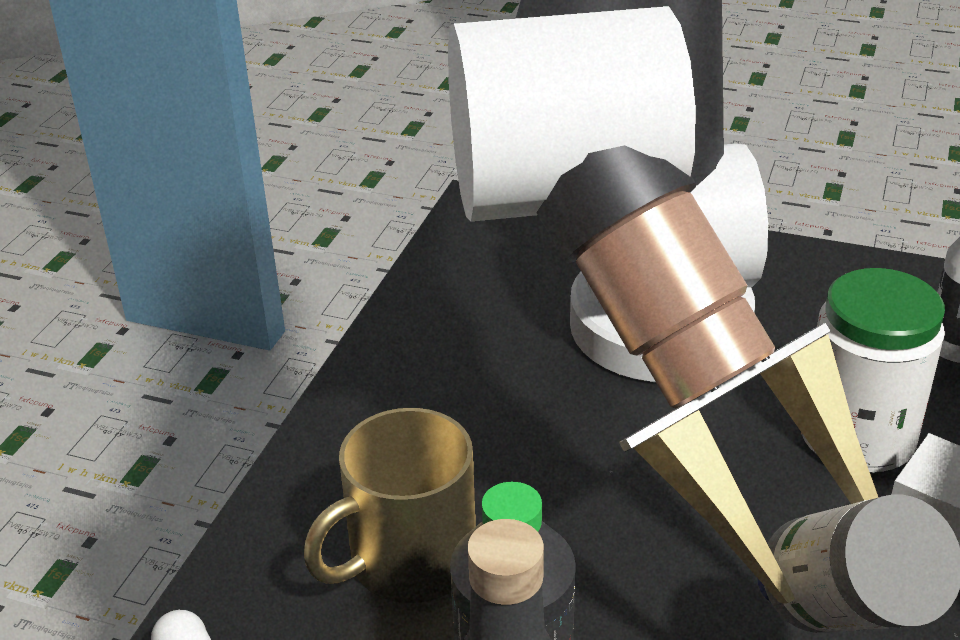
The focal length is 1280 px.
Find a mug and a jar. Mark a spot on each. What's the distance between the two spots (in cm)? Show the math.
Mug: at (400, 528), depth ≈ 74.1 cm
Jar: at (884, 357), depth ≈ 79.6 cm
Offset across the image ≈ 31.4 cm
Depth offset = 79.6 − 74.1 = 5.5 cm
Straight-line distance = √(offset across the image² + depth offset²) = √(31.4² + 5.5²) = 31.9 cm
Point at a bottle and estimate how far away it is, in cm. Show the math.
Location: (867, 566)
Edge pixels: (854, 503), (863, 629)
Size in the image = √((863 − 854)² + (629 − 503)²) = 126 px
Physical size ≈ 6.1 cm
Distance from the camera = focal length × physical size / size in the image = 1280 × 6.1 / 126 = 62.0 cm
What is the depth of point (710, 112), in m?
0.88
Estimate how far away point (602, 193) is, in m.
0.65
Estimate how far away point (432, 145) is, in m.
2.87
